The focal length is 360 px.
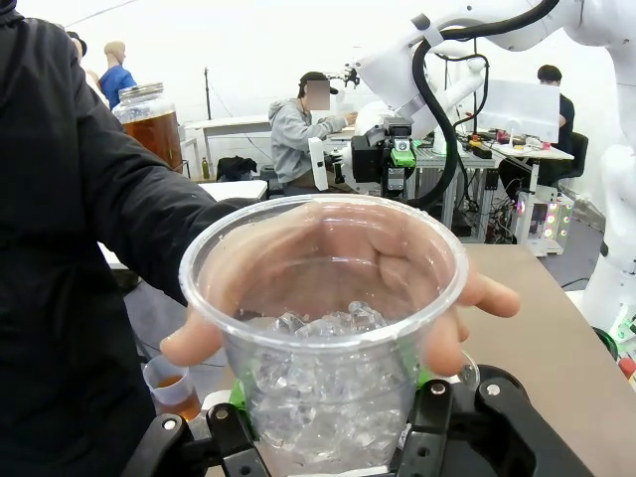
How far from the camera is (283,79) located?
10.425 ft

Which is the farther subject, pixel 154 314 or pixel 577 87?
pixel 577 87

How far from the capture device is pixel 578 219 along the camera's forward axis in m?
3.073

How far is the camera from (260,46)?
9.938ft

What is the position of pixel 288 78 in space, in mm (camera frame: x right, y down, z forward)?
(-284, -1577, 3166)

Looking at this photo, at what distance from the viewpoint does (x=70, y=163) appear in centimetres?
31.1

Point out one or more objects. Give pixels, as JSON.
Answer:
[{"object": "cup", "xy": [323, 329]}]

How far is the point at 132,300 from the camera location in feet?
7.098

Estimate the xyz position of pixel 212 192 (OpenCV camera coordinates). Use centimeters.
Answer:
(-34.7, -16.9, 113.1)

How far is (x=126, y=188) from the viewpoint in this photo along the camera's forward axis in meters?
0.338

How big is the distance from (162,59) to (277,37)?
1.194 metres

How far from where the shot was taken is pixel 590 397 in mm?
357

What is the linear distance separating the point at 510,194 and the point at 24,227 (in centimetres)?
288.8

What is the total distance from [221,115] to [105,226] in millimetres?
3362

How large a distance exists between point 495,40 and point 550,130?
1.840 meters

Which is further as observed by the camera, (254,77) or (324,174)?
(254,77)

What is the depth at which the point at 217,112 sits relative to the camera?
3.348 metres

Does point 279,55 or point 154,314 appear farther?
point 279,55
